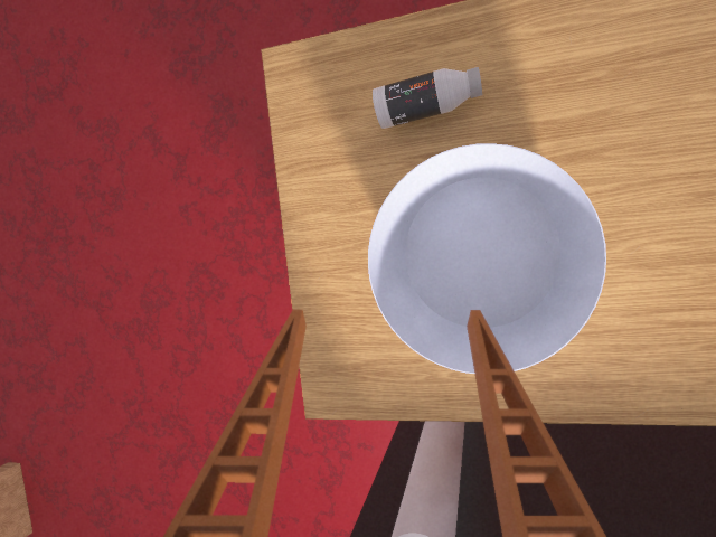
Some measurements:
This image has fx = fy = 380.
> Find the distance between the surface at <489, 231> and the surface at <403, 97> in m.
0.18
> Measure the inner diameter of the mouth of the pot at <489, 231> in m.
0.21
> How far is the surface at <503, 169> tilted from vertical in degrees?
7
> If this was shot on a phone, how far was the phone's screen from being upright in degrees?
71
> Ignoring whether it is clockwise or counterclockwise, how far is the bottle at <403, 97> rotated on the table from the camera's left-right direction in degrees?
11
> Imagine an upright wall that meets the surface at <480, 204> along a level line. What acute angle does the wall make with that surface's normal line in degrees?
0
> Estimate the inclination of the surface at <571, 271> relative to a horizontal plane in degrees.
83
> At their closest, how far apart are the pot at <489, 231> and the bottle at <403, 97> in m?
0.08
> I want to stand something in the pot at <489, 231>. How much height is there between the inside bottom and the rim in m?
0.12
